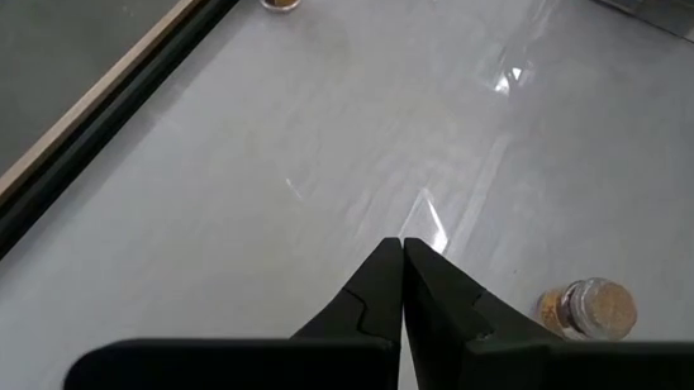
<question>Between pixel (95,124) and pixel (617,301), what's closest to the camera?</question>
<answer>Pixel (617,301).</answer>
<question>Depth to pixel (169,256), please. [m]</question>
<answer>Its depth is about 0.297 metres.</answer>
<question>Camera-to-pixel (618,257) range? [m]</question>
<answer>That's 0.319 metres.</answer>
